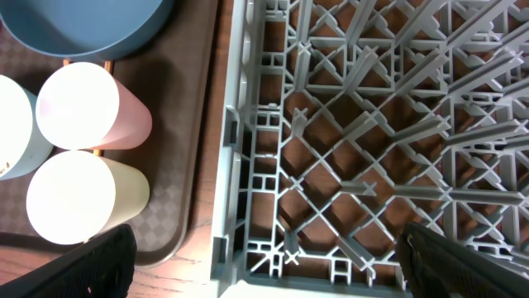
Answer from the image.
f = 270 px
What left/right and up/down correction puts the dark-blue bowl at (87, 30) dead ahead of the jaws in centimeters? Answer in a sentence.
Move 21.9 cm left and 6.7 cm up to align with the dark-blue bowl.
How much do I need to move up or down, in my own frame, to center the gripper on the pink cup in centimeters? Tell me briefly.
Looks like 0.2 cm up.
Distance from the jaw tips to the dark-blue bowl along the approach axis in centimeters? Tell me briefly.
Approx. 28.8 cm.
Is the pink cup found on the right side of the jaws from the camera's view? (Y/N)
N.
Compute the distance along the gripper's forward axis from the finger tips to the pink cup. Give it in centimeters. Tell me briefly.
14.5 cm more.
